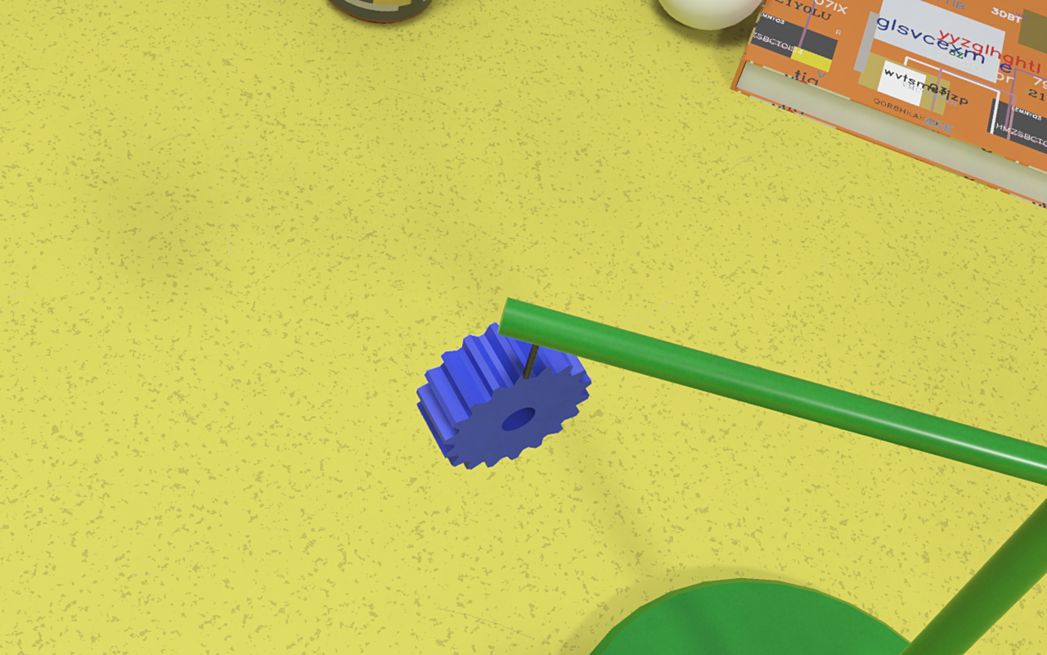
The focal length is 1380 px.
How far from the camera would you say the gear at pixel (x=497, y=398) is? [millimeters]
287 mm.

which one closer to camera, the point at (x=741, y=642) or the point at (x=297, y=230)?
The point at (x=741, y=642).

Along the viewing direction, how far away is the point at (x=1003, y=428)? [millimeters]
548 mm.

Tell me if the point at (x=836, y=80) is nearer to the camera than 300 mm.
No.

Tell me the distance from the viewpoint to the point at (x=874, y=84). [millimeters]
634 mm.

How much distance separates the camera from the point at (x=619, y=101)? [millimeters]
624 mm.

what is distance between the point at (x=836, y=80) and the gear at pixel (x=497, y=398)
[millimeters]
395 mm.

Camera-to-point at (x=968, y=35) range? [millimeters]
670 mm.

